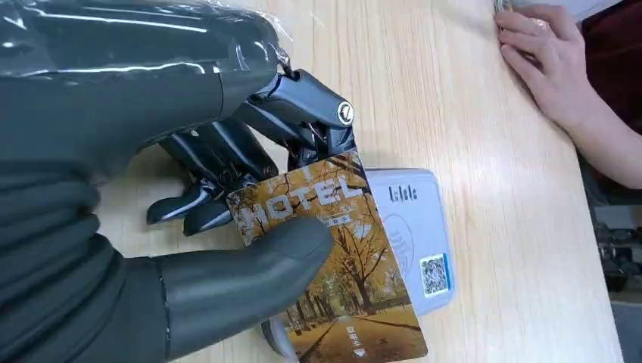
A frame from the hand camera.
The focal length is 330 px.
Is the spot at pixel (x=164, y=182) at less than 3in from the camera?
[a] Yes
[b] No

[b] No

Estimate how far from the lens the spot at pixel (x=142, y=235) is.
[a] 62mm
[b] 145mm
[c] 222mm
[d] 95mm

[b] 145mm

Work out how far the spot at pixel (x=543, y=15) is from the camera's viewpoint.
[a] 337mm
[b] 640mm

[a] 337mm

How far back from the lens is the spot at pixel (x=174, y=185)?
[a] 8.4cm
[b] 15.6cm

[b] 15.6cm

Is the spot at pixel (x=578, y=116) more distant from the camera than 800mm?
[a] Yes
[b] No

[b] No

